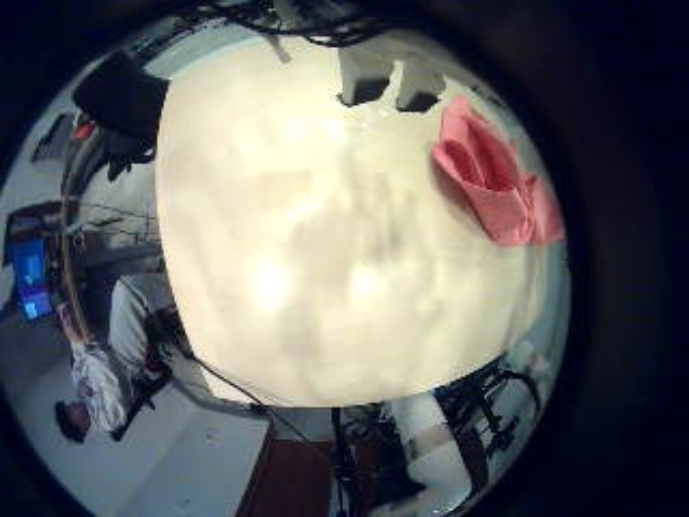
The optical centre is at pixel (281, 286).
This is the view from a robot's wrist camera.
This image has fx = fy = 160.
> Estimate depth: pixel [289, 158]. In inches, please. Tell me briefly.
Looks like 6.3 inches.
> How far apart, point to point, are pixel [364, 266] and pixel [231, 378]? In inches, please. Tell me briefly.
Roughly 11.4 inches.
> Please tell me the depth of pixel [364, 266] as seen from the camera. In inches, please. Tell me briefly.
Looks like 6.9 inches.
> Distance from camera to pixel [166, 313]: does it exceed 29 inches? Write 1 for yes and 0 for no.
1
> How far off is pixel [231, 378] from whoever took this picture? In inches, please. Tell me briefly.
Depth: 10.6 inches.
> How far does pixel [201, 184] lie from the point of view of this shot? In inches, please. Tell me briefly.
That's 7.5 inches.
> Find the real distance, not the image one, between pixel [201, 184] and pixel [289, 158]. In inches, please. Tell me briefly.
My estimate is 5.0 inches.
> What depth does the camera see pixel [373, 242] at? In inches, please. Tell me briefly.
It's about 6.6 inches away.
